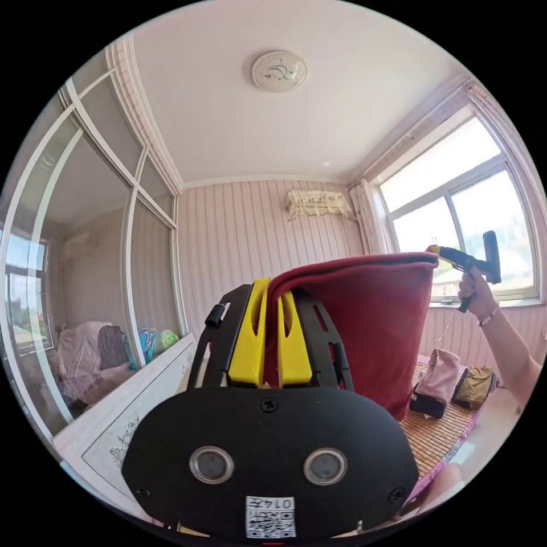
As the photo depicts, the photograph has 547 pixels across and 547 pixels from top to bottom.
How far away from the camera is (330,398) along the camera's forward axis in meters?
0.047

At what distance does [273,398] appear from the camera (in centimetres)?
4.8

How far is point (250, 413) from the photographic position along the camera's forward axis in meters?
0.043

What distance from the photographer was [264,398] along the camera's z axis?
4.8 cm

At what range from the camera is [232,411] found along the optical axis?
1.69 inches

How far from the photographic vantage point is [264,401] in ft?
0.155

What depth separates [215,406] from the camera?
44 millimetres

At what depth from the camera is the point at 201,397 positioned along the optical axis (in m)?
0.046

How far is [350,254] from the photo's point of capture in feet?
7.376
